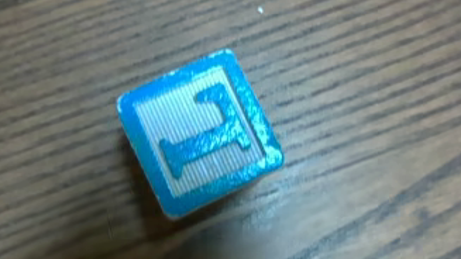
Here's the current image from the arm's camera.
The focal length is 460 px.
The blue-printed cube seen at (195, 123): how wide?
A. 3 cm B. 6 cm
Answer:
A.
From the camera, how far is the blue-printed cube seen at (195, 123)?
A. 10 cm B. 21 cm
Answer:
A.
